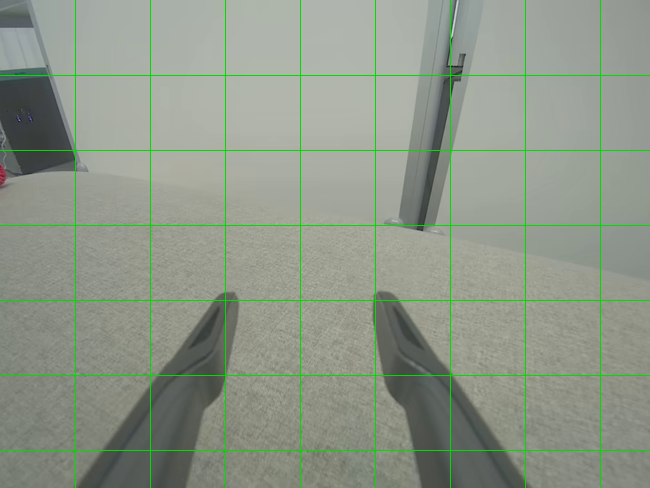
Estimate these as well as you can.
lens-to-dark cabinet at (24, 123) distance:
153 centimetres
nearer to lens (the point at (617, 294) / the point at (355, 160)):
the point at (617, 294)
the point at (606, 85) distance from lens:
46 centimetres
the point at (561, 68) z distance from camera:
47 centimetres
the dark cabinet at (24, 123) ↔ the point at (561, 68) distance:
211 centimetres
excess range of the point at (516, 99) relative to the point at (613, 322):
32 centimetres
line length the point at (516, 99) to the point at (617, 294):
38 centimetres
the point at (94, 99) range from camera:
88 centimetres
